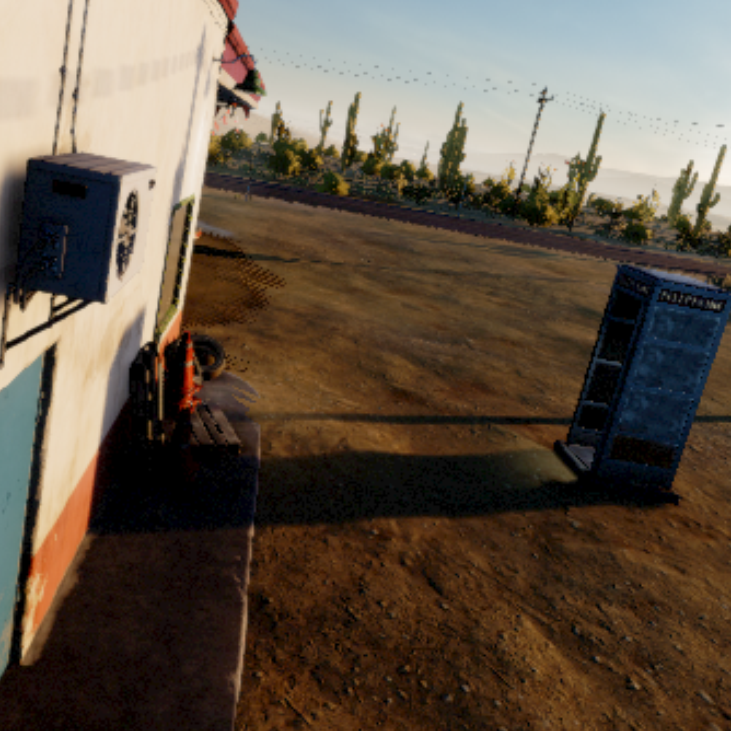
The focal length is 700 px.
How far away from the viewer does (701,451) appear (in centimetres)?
1136

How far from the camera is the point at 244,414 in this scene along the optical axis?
8892 mm

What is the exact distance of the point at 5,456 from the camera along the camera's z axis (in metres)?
3.51

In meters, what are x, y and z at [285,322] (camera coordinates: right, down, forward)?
(-1.59, -0.88, 13.36)

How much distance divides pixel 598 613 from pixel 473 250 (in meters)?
22.0

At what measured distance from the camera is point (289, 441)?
8468 mm

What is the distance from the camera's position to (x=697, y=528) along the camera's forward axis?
8.76 m

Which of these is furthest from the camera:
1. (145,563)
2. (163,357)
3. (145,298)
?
(163,357)

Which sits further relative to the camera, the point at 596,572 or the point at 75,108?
the point at 596,572

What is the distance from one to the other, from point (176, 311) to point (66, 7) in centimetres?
647

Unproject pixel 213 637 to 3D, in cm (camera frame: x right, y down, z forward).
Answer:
(-110, 190, 512)

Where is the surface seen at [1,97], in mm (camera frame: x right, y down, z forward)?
(-1324, -974, 2365)

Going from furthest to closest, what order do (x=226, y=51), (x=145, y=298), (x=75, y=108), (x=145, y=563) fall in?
1. (x=226, y=51)
2. (x=145, y=298)
3. (x=145, y=563)
4. (x=75, y=108)

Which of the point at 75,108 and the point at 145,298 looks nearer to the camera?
the point at 75,108

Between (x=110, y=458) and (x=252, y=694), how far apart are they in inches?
102

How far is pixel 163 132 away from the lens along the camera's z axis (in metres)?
5.71

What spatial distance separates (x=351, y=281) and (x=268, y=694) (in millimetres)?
14450

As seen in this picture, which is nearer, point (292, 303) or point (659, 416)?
point (659, 416)

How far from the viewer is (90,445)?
530cm

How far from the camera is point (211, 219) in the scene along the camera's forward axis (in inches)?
916

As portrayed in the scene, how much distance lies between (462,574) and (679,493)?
4337 mm

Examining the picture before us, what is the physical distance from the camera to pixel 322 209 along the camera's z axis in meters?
31.1

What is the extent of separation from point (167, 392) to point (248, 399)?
150 centimetres
